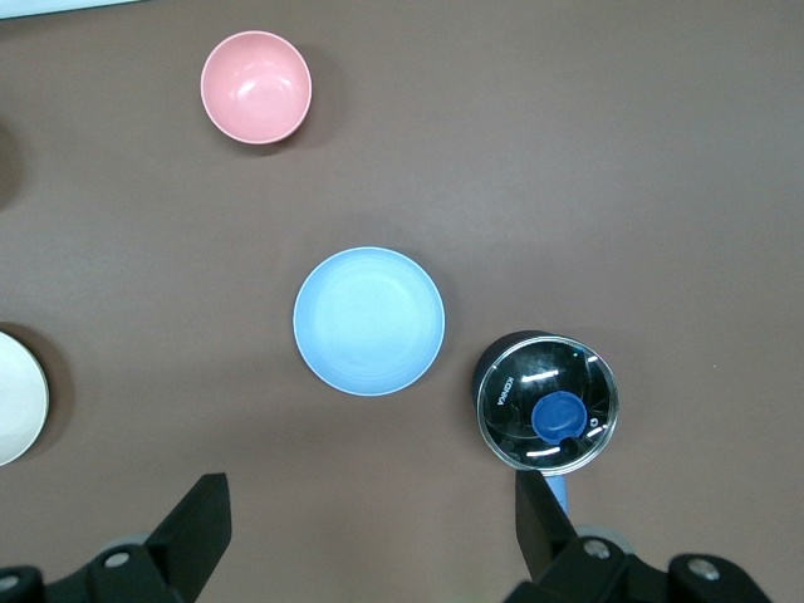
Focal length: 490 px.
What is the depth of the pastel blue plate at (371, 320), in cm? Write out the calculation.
Physical size ≈ 20.1 cm
Opposite edges: (293, 321), (445, 321)
Size in the image = 445 − 293 = 152 px
Depth = focal length × physical size ÷ size in the image = 490 × 20.1 ÷ 152 = 64.8 cm
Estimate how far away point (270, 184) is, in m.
0.651
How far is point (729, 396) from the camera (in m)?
0.669
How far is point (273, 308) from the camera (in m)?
0.665
